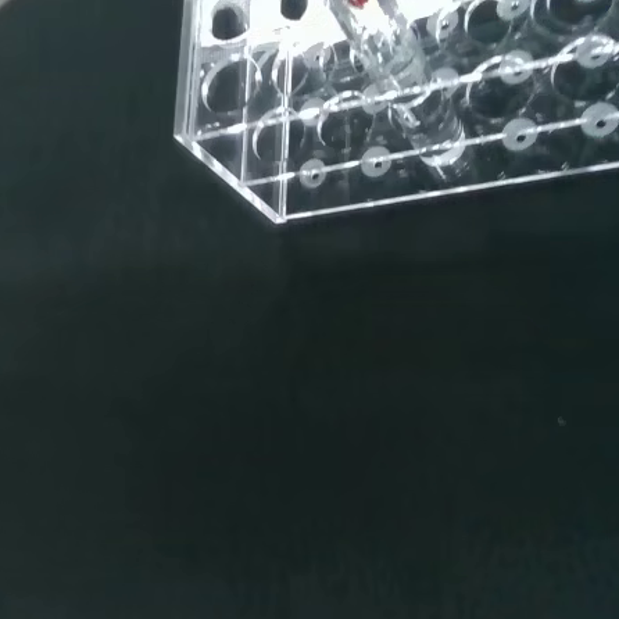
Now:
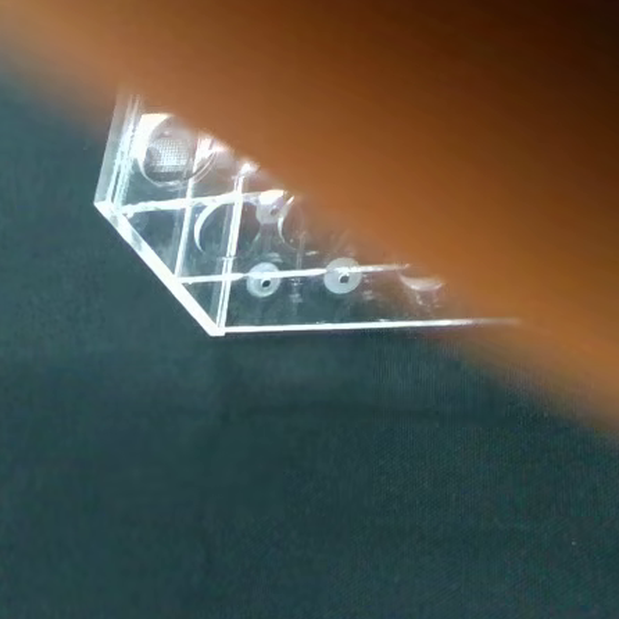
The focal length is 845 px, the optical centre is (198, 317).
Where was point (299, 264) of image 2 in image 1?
[339, 158]
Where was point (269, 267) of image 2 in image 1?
[316, 163]
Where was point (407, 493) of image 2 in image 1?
[439, 328]
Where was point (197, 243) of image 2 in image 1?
[256, 152]
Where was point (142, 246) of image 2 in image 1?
[212, 161]
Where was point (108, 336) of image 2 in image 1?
[192, 236]
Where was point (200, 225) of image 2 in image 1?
[256, 137]
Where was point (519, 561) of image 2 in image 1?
[528, 367]
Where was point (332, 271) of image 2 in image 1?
[366, 161]
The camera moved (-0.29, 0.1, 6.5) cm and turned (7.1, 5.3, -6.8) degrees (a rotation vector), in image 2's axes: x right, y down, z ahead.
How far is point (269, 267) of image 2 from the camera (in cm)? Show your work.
In image 1: (316, 163)
Lens distortion: small
With the camera's turn undone = (316, 163) rotated by (-7.1, -5.3, 6.8) degrees = (247, 280)
Disparity in x = 247 - 269 = -22 px
Pixels from centre = 247 - 198 = 49 px
Depth = (focal length * move right - pixels from centre * move ahead) / disparity = (845 * (-0.29) - 49 * 6.5) / (-22) = (-245.05 - 318.5) / (-22) = -563.55 / (-22) = 25.6 cm
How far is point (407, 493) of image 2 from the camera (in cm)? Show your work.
In image 1: (439, 328)
Lens distortion: small
With the camera's turn undone = (439, 328) rotated by (-7.1, -5.3, 6.8) degrees = (350, 456)
Disparity in x = 350 - 407 = -57 px
Pixels from centre = 350 - 198 = 152 px
Depth = (focal length * move right - pixels from centre * move ahead) / disparity = (845 * (-0.29) - 152 * 6.5) / (-57) = (-245.05 - 988) / (-57) = -1233.05 / (-57) = 21.6 cm
